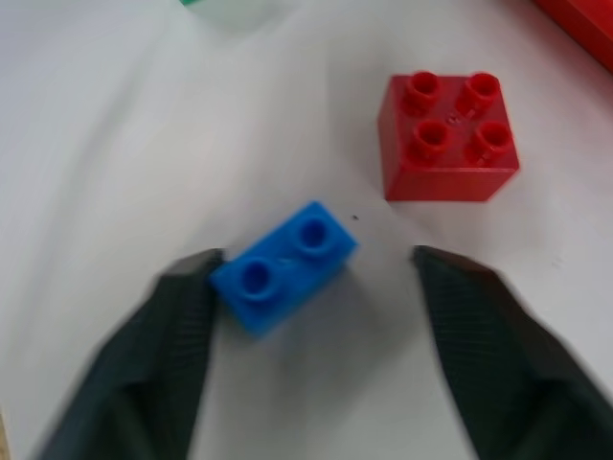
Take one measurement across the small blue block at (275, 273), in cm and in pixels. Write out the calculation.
Actual size ~ 3.3 cm
Opposite edges: (231, 309), (339, 224)
Size in the image = sqrt((339 - 231)**2 + (309 - 224)**2) = 137 px
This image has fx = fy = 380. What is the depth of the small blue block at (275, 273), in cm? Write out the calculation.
Depth = focal length * actual size / size in the image = 380 * 3.3 / 137 = 9.2 cm
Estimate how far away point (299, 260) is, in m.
0.090
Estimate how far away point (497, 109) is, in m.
0.103
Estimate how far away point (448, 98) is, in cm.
10.6
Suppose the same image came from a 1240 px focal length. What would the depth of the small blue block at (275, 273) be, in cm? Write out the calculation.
Depth = focal length * actual size / size in the image = 1240 * 3.3 / 137 = 29.9 cm
